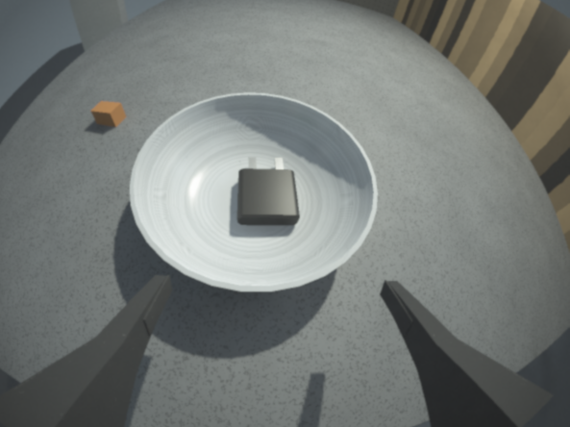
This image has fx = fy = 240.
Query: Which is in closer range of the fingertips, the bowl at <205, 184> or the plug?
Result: The plug
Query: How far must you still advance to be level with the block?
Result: 0.155 meters
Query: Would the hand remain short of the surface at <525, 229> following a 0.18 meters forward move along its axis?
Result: No
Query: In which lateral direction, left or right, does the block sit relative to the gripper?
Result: Left
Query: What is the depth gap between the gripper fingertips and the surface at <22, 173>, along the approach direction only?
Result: 0.116 meters
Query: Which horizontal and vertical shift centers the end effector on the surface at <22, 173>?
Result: Left by 0.319 meters, up by 0.055 meters
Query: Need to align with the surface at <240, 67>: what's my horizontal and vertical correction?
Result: Left by 0.042 meters, up by 0.165 meters
